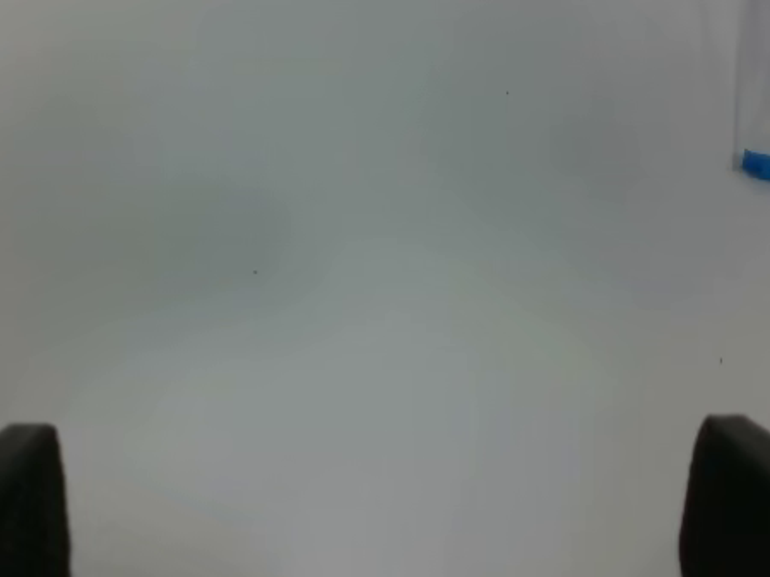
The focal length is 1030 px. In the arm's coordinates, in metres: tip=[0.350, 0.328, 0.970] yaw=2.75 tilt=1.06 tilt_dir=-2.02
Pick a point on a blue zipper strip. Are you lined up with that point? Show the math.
Blue zipper strip: at (762, 165)
Going straight down, the gripper lands: below the picture
Error right in the picture ≈ 0.195 m
Error up in the picture ≈ 0.246 m
Picture right, in the arm's axes = (cos(yaw), sin(yaw)) = (cos(2.75), sin(2.75)) = (-0.924, 0.382)
Picture up, in the arm's axes = (-sin(yaw), cos(yaw)) = (-0.382, -0.924)
Move = error right × picture right + error up × picture up = 0.195 × (-0.924, 0.382) + 0.246 × (-0.382, -0.924) = (-0.274, -0.153) m
Target = tip + move = (0.350, 0.328) + (-0.274, -0.153) = (0.076, 0.175) m
Length of the move = √((-0.274)² + (-0.153)²) = 0.314 m
Lined up (within 0.02 m)? 0.314 ≥ 0.02, so no
